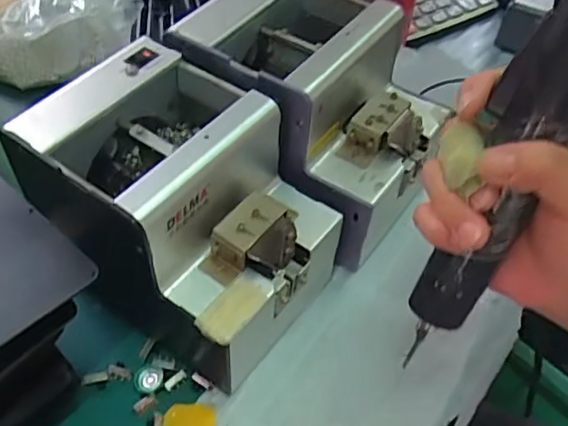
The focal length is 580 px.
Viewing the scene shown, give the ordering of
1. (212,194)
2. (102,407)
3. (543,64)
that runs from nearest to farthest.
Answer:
(543,64), (212,194), (102,407)

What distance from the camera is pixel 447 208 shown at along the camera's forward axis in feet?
0.98

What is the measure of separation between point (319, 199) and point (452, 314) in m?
0.12

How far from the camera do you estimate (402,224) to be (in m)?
0.45

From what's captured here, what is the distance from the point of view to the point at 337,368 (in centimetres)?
40.2

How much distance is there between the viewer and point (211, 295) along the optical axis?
1.134 ft

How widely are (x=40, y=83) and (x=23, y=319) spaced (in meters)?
0.36

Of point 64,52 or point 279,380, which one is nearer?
point 279,380

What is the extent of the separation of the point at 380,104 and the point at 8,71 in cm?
40.2

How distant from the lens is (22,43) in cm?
56.2

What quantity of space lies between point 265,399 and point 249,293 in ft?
0.27

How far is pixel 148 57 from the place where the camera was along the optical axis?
38.4cm

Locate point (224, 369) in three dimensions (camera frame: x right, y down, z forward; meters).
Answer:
(-0.041, 0.106, 0.385)

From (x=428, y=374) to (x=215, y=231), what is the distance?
189 millimetres

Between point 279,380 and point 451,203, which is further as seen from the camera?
point 279,380

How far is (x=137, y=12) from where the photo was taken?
63.3 cm

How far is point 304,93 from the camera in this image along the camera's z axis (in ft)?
1.20

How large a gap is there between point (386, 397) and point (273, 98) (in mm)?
215

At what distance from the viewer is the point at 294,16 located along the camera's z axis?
44.4cm

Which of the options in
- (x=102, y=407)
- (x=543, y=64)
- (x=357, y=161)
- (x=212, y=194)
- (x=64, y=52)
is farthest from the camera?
(x=64, y=52)

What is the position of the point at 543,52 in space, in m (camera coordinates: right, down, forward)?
(0.123, -0.076, 0.291)

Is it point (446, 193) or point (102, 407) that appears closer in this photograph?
point (446, 193)

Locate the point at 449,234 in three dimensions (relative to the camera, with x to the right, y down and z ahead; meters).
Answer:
(0.085, 0.012, 0.306)
